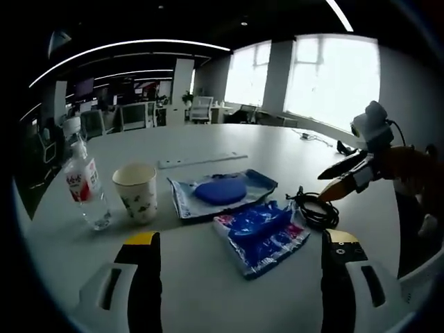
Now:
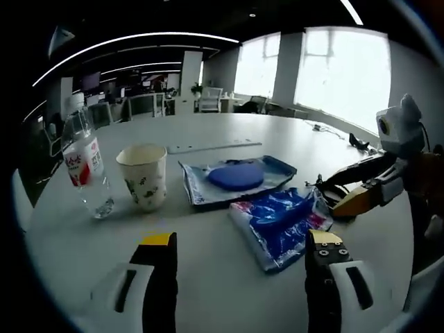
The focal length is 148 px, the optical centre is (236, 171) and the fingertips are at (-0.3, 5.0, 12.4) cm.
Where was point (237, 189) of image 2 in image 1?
[221, 203]
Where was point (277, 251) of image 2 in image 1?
[254, 259]
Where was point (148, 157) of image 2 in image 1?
[140, 177]
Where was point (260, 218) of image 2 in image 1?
[237, 231]
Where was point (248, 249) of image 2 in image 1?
[229, 258]
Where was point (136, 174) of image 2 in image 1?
[130, 193]
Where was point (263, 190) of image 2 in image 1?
[244, 204]
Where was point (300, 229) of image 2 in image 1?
[277, 239]
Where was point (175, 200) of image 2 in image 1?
[165, 213]
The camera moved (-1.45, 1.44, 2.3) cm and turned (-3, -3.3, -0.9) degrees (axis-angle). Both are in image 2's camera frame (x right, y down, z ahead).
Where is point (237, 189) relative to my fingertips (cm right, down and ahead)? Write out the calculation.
Same point in image 1: (221, 203)
Lens distortion: small
With the camera's turn undone = (221, 203) rotated by (3, 3.3, 0.9) degrees = (229, 195)
Shift in x = 229 − 237 = -8 px, too small to triangulate
Depth by eye ≈ 23.7 cm
Right of the camera = (x − centre x) × depth / focal length = (237 − 236) × 23.7 / 148 = 0.2 cm
Down from the camera = (y − centre y) × depth / focal length = (189 − 171) × 23.7 / 148 = 2.9 cm
Offset = (right, down, depth) − fingertips = (0.2, 2.9, 23.7) − (-0.3, 5.0, 12.4) = (0.5, -2.1, 11.3) cm
Between the fingers? no
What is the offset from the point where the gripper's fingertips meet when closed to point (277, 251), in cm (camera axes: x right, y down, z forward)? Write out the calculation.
Same point in image 1: (254, 259)
Lens distortion: too large to triangulate
Depth by eye ≈ 14.0 cm
Right of the camera ≈ 4.5 cm
Down from the camera ≈ 8.8 cm
Offset = (right, down, depth) − fingertips = (4.5, 8.8, 14.0) − (-0.3, 5.0, 12.4) = (4.8, 3.8, 1.6) cm
Between the fingers? no
